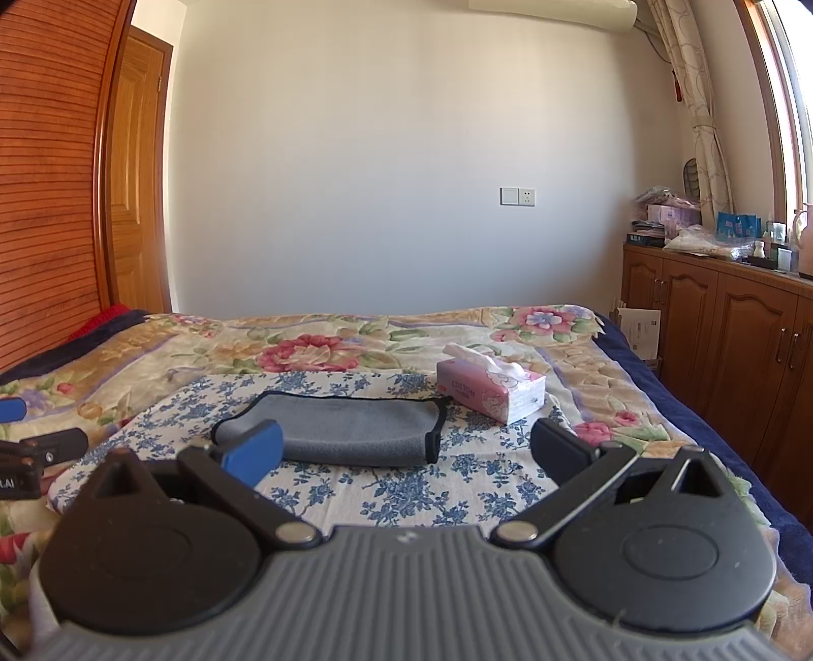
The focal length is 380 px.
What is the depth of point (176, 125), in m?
1.619
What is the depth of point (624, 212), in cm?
161.9
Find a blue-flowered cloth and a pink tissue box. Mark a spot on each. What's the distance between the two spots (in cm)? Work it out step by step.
Blue-flowered cloth: at (487, 476), depth ≈ 39.2 cm
Pink tissue box: at (498, 395), depth ≈ 49.9 cm
Offset in the image plane ≈ 8.1 cm
Depth offset = 49.9 - 39.2 = 10.7 cm
Straight-line distance = √(offset in the image plane² + depth offset²) = √(8.1² + 10.7²) = 13.4 cm
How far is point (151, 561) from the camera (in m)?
0.041
